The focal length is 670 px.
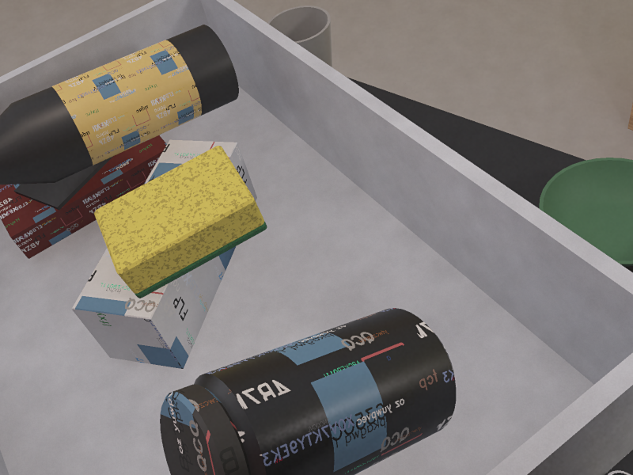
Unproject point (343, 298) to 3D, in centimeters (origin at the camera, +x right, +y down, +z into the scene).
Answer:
(2.3, 5.0, 56.1)

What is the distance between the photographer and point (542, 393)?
1.558ft

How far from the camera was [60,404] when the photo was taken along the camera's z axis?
0.545 m

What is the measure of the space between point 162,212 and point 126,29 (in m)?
0.299

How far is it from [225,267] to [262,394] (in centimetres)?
29.6

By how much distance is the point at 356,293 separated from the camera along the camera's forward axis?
56.2cm

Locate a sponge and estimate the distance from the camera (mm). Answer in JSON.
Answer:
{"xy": [179, 222], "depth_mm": 492}

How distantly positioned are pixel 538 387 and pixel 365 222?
21.3 centimetres

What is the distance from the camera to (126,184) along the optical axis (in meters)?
0.677

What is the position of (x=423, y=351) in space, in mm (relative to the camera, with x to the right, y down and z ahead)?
(58, 62, 367)

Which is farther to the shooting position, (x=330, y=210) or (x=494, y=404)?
(x=330, y=210)

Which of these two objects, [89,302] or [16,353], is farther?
[16,353]

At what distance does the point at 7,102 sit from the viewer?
0.679m

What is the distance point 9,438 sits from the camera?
0.533 meters

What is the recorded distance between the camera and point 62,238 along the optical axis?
672 mm

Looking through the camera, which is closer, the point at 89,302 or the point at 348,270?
the point at 89,302

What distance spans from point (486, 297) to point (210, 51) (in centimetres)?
32.5

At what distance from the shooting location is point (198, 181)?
1.680ft
